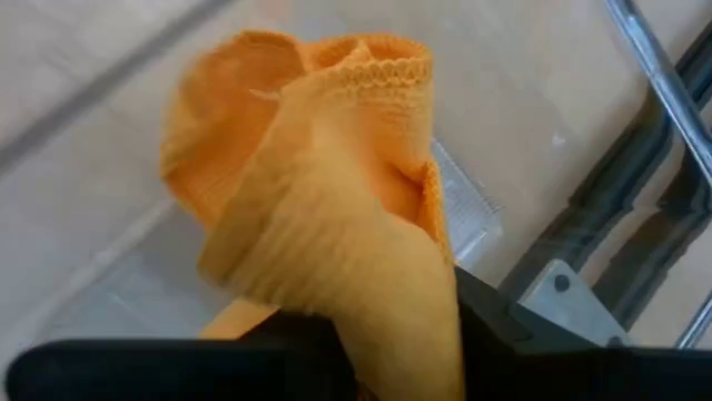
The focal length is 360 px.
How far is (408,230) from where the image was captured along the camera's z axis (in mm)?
74

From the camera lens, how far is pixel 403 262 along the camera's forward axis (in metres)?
0.069

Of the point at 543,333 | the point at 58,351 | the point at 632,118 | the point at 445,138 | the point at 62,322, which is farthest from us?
the point at 632,118

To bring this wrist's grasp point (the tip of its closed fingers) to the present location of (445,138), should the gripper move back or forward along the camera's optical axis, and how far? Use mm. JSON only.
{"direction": "forward", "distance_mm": 82}

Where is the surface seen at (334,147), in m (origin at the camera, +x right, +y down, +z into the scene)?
(-0.005, -0.011, 0.074)

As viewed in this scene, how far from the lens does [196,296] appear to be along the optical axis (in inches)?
6.27

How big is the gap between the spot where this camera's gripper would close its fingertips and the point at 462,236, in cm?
9.6

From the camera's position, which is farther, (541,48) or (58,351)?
(541,48)

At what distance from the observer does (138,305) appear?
0.505 ft

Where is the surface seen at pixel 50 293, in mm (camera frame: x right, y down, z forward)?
(-126, 37, 147)

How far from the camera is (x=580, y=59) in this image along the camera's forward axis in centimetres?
21.3

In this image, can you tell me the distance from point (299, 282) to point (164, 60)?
0.457ft

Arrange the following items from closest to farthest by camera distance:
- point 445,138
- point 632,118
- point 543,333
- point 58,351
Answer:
point 58,351, point 543,333, point 445,138, point 632,118

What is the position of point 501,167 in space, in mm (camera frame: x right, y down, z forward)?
(79, -20, 200)

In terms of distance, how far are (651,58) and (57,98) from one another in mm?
322

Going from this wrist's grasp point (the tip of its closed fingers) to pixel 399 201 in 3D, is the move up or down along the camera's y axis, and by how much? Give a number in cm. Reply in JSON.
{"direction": "up", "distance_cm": 1.9}

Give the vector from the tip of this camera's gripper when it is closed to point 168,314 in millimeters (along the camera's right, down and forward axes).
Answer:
(-93, 30, 47)

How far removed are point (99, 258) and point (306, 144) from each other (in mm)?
134

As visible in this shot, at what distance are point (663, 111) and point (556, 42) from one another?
8.6 centimetres

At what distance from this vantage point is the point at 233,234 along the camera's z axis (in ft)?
0.225

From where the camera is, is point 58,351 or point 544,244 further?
point 544,244

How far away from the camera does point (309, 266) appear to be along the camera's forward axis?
0.066 m

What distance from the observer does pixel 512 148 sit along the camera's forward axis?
7.95 inches

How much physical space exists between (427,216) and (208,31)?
138 millimetres

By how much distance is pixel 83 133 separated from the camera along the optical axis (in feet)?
0.490

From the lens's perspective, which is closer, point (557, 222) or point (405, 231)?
point (405, 231)
